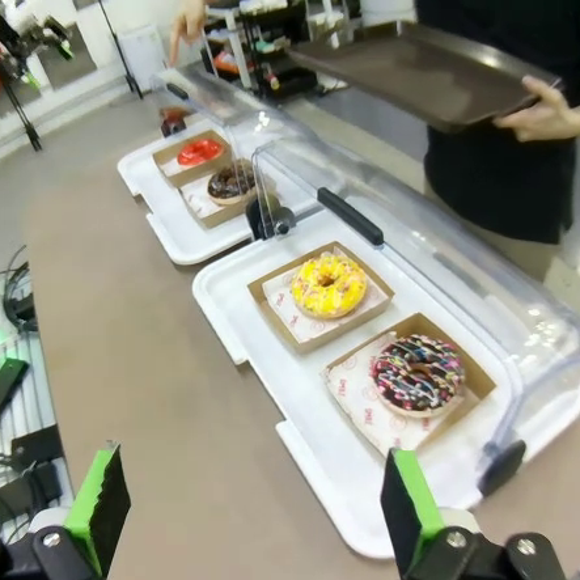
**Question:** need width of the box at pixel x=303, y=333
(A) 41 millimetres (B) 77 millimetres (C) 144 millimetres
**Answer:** C

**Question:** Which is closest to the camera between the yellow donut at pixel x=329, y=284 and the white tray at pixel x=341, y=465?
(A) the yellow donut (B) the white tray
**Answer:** B

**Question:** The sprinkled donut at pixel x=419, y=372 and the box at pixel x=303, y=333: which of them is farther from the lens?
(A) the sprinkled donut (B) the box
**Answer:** B

